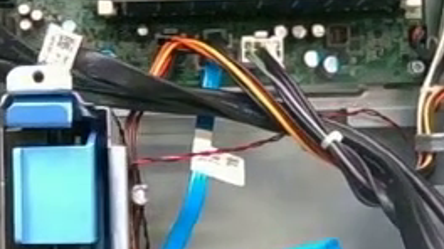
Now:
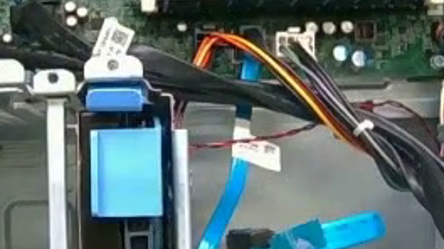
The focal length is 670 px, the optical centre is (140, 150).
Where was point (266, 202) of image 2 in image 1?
[233, 216]
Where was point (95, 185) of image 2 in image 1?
[18, 209]
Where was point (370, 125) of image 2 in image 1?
[339, 137]
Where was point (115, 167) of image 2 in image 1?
[41, 189]
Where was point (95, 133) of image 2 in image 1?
[18, 151]
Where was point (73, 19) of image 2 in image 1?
[27, 22]
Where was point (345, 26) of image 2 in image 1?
[317, 29]
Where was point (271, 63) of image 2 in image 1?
[234, 70]
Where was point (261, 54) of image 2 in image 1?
[223, 61]
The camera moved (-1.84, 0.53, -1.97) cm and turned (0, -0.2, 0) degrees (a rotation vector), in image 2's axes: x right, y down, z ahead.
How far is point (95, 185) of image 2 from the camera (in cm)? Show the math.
Match in image 1: (18, 209)
Lens distortion: small
With the camera's turn undone = (18, 209) rotated by (0, 0.2, 0) degrees = (20, 209)
Disparity in x = 20 − 95 = -75 px
Pixels from centre = 20 − 140 = -120 px
Depth = (focal length × move right − pixels from centre × move ahead) / disparity = (670 × (-1.84) − (-120) × (-1.97)) / (-75) = (-1232.8 − 236.4) / (-75) = -1469.2 / (-75) = 19.6 cm
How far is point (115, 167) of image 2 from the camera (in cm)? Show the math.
Match in image 1: (41, 189)
Lens distortion: small
With the camera's turn undone = (41, 189) rotated by (0, 0.2, 0) degrees = (43, 189)
Disparity in x = 43 − 115 = -72 px
Pixels from centre = 43 − 140 = -97 px
Depth = (focal length × move right − pixels from centre × move ahead) / disparity = (670 × (-1.84) − (-97) × (-1.97)) / (-72) = (-1232.8 − 191.09) / (-72) = -1423.89 / (-72) = 19.8 cm
